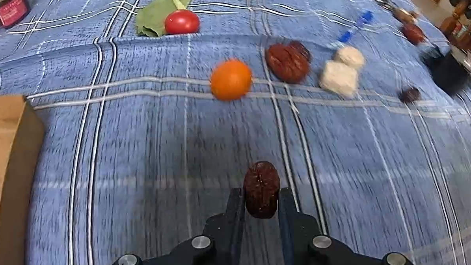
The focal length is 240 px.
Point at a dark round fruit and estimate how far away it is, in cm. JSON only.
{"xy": [261, 183], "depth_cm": 11.8}
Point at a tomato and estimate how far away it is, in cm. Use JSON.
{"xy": [182, 21], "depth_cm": 19.6}
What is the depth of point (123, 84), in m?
0.173
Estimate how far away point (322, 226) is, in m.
0.148
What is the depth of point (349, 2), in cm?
33.8
